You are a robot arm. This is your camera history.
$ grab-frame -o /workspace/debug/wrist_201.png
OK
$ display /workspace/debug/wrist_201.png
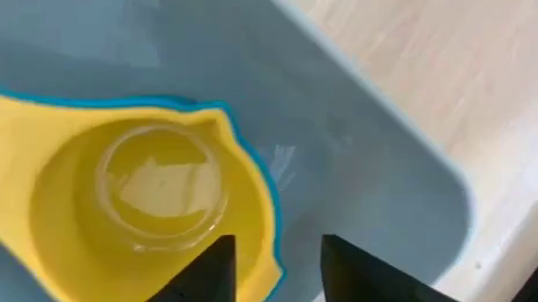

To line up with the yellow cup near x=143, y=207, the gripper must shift left.
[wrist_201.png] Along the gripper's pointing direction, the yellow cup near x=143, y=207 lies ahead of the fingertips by 59 millimeters.
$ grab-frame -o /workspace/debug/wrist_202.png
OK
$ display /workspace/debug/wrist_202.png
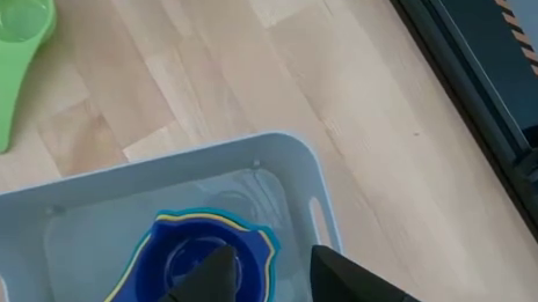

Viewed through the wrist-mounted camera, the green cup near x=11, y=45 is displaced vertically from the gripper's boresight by 62 millimeters up.
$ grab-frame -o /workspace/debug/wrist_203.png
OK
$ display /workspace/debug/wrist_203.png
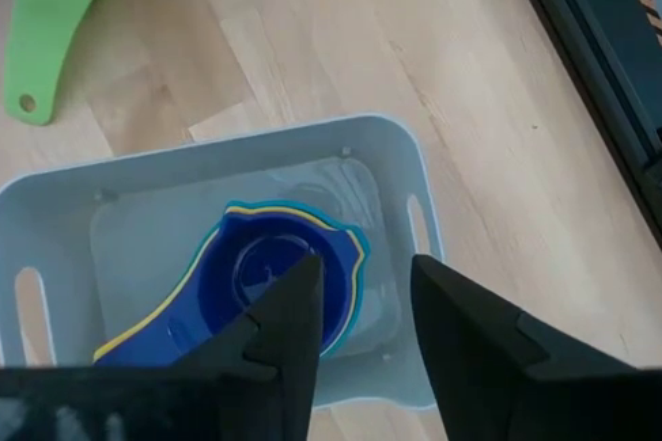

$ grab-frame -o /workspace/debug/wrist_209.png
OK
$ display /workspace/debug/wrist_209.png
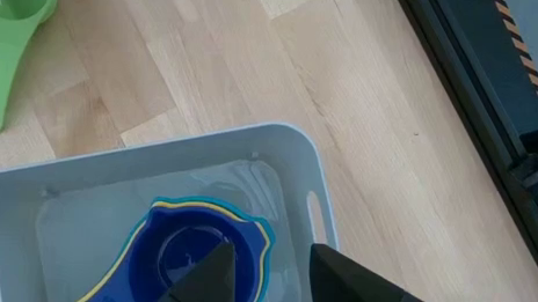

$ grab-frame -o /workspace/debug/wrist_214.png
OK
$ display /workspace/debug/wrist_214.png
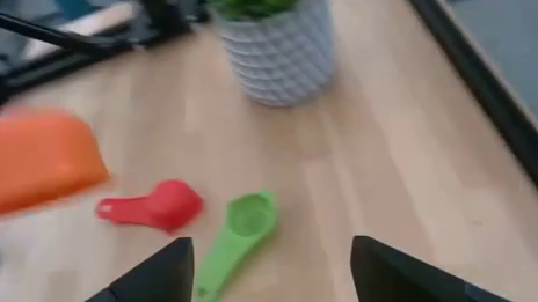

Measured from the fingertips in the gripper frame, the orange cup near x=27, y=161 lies 115 millimeters to the left, 7 millimeters up and 80 millimeters forward.
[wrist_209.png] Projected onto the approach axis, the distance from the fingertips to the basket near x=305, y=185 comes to 123 millimeters.
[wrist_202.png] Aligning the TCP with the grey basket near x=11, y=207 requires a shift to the left.
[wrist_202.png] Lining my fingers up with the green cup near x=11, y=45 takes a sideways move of 171 millimeters to the left.
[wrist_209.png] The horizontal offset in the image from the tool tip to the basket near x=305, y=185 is 28 millimeters to the right.
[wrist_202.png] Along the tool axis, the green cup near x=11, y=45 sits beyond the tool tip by 181 millimeters.
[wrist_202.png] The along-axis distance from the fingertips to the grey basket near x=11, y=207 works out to 100 millimeters.
